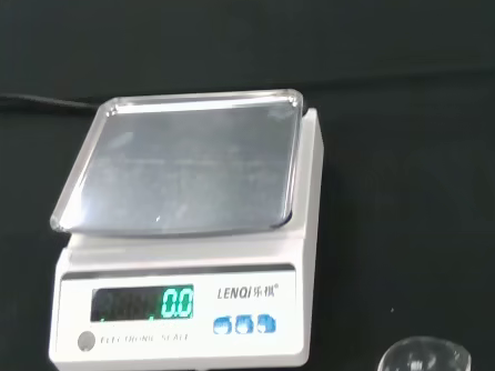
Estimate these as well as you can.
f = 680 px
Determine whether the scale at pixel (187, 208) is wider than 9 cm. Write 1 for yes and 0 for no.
1

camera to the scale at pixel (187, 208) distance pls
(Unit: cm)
It's about 51.8 cm away.

